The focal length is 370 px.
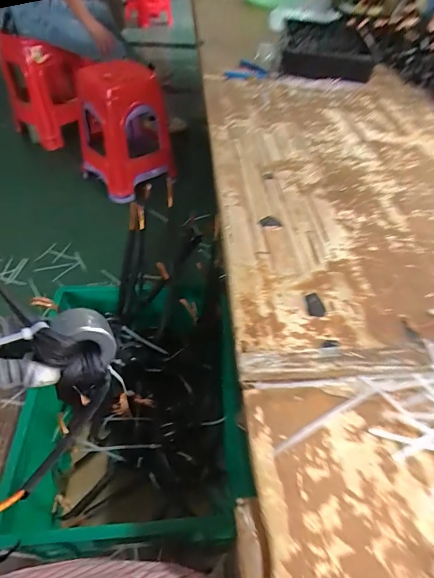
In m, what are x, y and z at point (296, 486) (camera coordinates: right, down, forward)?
(0.065, 0.161, 0.298)

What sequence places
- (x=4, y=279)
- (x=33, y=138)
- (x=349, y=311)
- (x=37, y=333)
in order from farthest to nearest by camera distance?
1. (x=33, y=138)
2. (x=4, y=279)
3. (x=349, y=311)
4. (x=37, y=333)

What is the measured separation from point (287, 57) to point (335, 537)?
3.704 ft

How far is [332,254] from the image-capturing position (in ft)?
1.588

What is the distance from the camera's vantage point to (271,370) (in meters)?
0.357

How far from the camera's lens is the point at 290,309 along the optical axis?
41.2 centimetres

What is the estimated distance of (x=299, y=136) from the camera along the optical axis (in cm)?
71.6

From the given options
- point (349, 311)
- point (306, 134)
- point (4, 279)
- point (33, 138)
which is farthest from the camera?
point (33, 138)

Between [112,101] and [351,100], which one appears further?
[112,101]

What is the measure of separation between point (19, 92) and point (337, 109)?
1750mm

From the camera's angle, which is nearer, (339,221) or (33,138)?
(339,221)

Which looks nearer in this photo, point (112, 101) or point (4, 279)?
point (4, 279)

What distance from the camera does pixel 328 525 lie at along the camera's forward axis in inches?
11.03

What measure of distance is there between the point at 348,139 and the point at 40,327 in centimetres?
66.5

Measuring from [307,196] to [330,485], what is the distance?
1.375 ft

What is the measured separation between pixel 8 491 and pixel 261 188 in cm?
73.6

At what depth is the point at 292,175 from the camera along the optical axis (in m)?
0.616

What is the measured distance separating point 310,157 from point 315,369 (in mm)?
442

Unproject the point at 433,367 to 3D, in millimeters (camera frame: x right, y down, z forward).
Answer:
(219, 79, 370)

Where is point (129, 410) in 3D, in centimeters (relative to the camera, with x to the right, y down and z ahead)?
(-19.4, 27.0, 81.0)

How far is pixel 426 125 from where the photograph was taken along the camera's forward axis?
2.609 feet

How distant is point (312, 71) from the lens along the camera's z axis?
0.966m

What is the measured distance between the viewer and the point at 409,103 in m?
0.880
